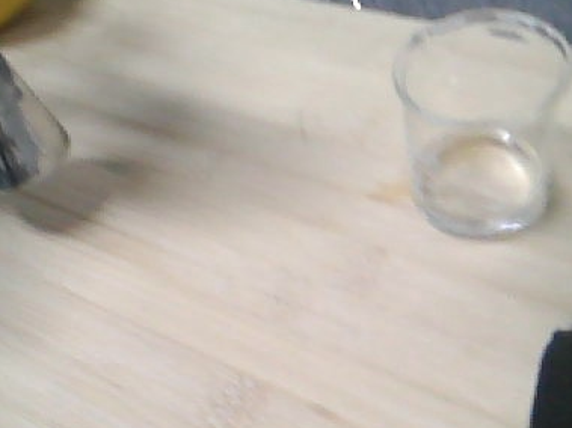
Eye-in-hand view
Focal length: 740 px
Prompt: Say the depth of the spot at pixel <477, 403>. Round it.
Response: roughly 0.21 m

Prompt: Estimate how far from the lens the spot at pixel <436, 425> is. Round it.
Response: roughly 0.21 m

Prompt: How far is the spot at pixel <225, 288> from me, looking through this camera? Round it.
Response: roughly 0.25 m

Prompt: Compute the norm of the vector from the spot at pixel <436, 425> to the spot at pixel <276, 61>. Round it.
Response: roughly 0.17 m

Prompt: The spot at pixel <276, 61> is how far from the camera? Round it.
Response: roughly 0.32 m

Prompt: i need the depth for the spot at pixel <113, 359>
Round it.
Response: roughly 0.24 m

